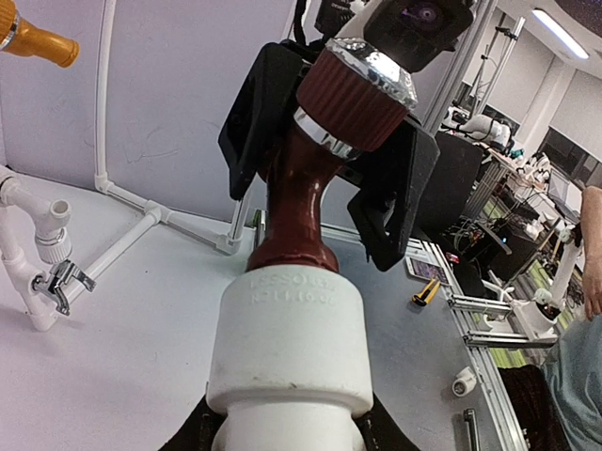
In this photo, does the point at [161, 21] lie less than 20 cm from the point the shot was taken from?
no
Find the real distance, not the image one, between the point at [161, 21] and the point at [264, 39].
211 mm
